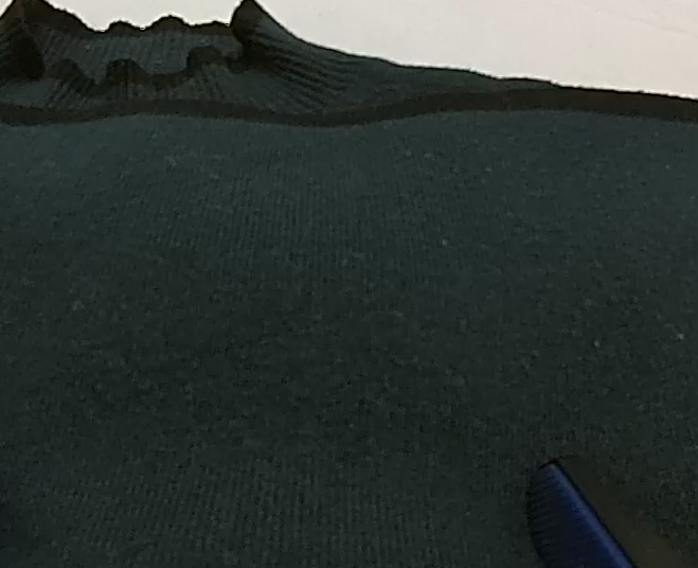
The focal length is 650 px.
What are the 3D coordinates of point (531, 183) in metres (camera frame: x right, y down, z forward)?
(0.046, -0.025, 0.157)

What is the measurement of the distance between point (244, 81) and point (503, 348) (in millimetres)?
116

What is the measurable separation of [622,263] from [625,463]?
50 mm

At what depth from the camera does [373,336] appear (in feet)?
0.407

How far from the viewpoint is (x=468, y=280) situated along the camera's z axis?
135 mm

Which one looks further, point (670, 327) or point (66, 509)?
point (670, 327)

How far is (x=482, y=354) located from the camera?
12.4 centimetres

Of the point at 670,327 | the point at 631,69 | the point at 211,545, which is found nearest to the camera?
the point at 211,545

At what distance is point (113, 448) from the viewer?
0.343ft

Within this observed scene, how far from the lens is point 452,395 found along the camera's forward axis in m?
0.119

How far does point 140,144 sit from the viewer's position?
15.1 centimetres

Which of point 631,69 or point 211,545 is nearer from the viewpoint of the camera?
point 211,545

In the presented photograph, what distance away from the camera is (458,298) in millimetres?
132

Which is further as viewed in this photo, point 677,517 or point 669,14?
point 669,14

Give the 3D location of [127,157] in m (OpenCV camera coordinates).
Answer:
(-0.053, -0.030, 0.147)

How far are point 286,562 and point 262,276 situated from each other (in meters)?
0.057

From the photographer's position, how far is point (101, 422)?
10.7 cm

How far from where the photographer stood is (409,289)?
0.431 ft

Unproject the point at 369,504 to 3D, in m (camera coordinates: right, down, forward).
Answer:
(0.004, 0.037, 0.104)

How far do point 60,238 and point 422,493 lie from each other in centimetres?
8.9

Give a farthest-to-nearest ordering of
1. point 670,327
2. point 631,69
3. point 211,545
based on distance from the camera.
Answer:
point 631,69 > point 670,327 > point 211,545

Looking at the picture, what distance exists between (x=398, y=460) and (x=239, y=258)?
0.170 ft

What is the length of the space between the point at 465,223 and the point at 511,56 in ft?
0.476
